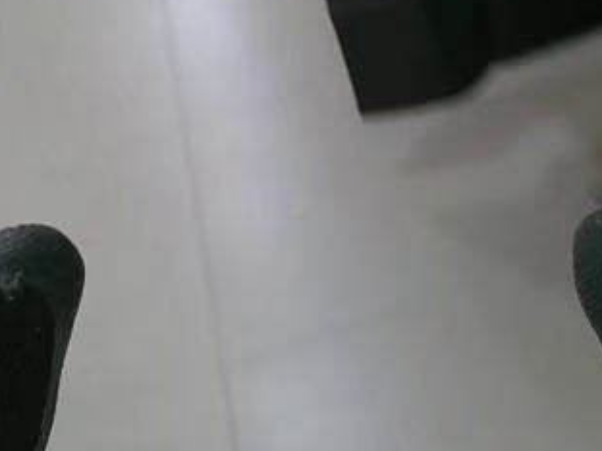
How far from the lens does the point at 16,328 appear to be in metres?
0.081

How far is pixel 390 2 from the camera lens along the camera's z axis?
0.881 metres

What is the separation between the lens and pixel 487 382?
93.3cm

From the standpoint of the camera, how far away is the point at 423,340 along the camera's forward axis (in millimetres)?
987

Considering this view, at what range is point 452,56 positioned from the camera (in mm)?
917

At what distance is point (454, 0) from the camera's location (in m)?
0.874

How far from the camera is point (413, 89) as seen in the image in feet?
3.125

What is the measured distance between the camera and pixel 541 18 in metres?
0.888

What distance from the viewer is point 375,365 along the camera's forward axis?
98.3 centimetres
